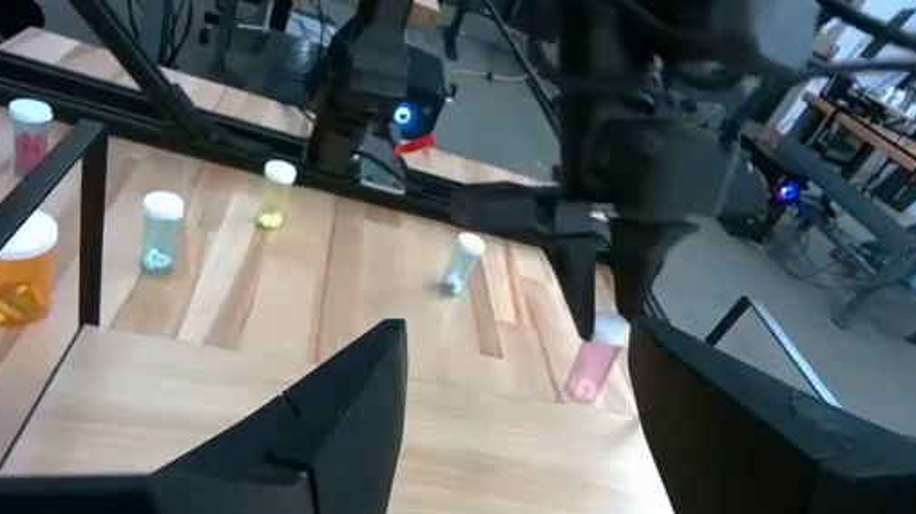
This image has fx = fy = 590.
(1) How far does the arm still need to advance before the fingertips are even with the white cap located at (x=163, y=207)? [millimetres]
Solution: 317 millimetres.
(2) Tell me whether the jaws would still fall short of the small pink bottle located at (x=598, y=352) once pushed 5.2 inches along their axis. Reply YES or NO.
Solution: YES.
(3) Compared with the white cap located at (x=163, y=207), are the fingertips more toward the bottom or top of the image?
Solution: Bottom.
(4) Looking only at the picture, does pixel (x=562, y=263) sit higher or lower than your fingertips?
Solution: Higher.
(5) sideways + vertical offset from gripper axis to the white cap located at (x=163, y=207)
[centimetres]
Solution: Left: 23.9 centimetres, down: 6.7 centimetres.
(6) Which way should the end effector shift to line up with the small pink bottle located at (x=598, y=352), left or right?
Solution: Right.
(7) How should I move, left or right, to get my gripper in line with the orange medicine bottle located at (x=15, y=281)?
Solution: Left.
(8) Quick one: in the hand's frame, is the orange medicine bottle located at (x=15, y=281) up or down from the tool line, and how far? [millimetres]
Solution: Down: 90 millimetres.
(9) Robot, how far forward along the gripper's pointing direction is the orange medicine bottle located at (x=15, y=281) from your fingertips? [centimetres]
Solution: 23.4 centimetres.
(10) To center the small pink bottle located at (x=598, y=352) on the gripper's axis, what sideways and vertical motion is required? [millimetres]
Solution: Right: 69 millimetres, down: 142 millimetres.
